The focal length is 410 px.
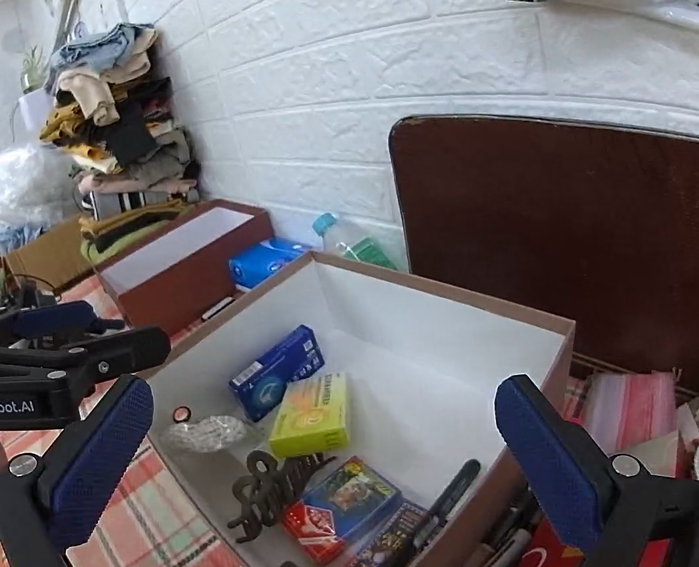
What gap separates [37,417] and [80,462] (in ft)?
0.199

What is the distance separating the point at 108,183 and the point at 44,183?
0.482 meters

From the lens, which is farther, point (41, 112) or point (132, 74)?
point (41, 112)

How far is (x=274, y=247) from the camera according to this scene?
636 millimetres

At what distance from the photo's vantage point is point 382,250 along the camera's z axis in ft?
1.711

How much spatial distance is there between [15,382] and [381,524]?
10.47 inches

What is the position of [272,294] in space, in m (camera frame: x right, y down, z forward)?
(-0.082, 0.012, 0.435)

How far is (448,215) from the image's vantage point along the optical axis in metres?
0.400

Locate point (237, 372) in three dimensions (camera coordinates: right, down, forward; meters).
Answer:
(-0.119, 0.097, 0.424)

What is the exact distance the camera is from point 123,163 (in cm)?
62.8

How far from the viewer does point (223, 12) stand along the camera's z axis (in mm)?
467

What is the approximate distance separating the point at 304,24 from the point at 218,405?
0.438m

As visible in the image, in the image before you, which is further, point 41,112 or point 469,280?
point 41,112

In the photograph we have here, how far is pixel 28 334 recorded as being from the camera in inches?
7.29

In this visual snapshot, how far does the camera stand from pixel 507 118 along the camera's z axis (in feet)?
0.985

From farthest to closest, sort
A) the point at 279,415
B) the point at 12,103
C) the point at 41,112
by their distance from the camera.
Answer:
the point at 12,103 → the point at 41,112 → the point at 279,415

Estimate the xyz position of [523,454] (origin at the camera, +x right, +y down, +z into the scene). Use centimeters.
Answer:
(4.5, 4.5, 9.3)

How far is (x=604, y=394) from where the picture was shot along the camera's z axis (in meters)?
0.304

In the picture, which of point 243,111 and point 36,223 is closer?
point 243,111

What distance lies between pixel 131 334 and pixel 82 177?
77.6cm

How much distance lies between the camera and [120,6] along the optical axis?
25.41 inches

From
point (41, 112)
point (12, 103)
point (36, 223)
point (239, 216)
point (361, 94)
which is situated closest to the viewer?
point (361, 94)

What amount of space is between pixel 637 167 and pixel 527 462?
0.258 metres
